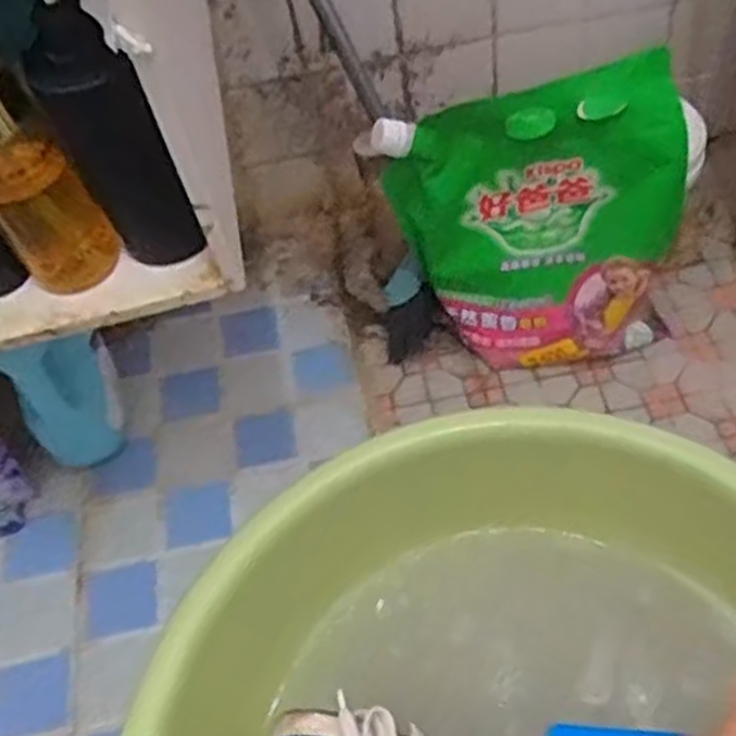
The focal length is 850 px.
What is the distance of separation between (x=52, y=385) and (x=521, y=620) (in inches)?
20.27

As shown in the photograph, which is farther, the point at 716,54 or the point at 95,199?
the point at 716,54

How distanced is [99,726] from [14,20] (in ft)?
1.845

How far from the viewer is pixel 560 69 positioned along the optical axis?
1043 mm

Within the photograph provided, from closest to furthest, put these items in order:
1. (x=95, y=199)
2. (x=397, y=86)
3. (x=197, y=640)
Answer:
(x=197, y=640)
(x=95, y=199)
(x=397, y=86)

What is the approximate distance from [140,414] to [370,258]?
0.316 m

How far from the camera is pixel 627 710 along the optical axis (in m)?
0.505

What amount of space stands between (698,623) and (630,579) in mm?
50

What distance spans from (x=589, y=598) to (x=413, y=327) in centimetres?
49.5

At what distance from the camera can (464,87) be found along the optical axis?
1023 millimetres

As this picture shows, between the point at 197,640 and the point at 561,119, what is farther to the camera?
the point at 561,119

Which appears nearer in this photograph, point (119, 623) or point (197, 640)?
point (197, 640)

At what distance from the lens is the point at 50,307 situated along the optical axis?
1.978 ft

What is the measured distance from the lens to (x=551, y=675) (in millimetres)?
525

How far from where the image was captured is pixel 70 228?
592 mm

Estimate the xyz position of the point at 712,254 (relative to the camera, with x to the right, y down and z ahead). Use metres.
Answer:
(0.432, -0.142, 1.031)

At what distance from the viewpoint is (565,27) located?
995 mm

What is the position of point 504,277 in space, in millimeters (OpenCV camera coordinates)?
(143, -93, 872)

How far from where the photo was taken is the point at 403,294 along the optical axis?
0.932 m

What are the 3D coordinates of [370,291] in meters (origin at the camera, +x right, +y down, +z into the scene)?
(0.005, -0.091, 1.019)

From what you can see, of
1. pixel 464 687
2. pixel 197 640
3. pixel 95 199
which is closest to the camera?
pixel 197 640

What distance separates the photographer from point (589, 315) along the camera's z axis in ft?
2.885

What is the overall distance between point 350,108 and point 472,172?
10.32 inches
